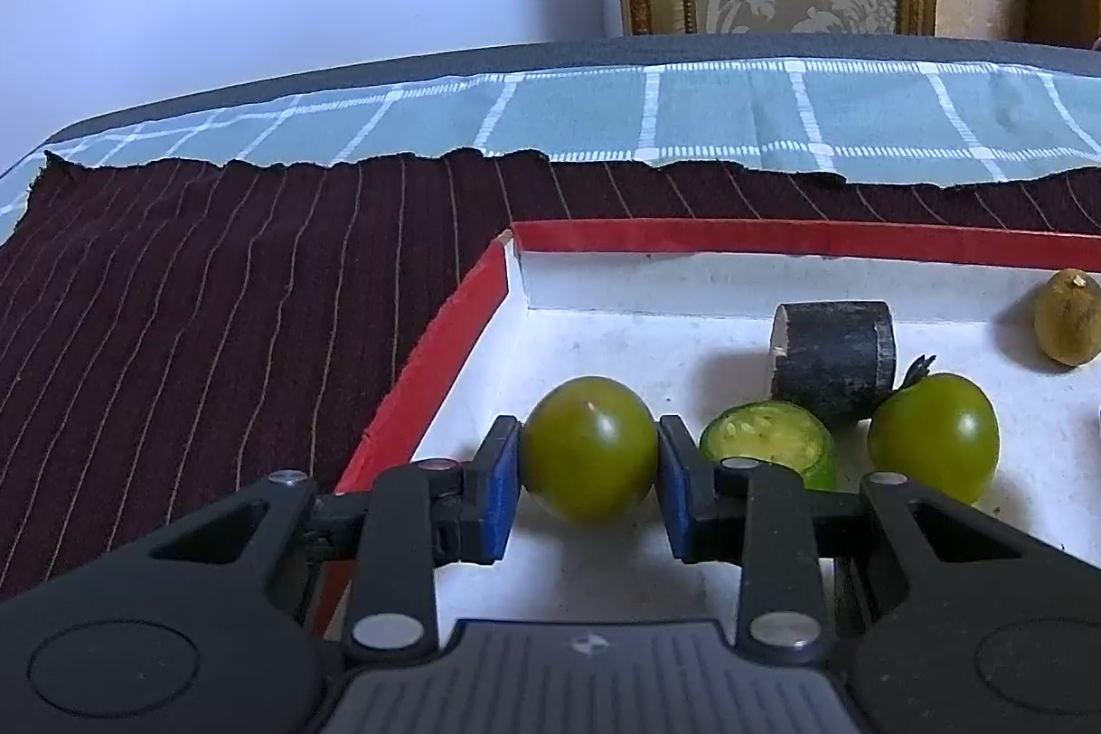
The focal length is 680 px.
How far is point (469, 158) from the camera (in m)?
0.33
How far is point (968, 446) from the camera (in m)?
0.14
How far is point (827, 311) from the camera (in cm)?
17.1
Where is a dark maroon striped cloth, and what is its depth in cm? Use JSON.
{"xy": [170, 335], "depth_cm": 24.7}
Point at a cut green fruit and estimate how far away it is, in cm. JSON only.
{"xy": [777, 433], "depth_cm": 14.8}
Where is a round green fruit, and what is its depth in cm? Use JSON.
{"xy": [587, 441], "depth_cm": 13.4}
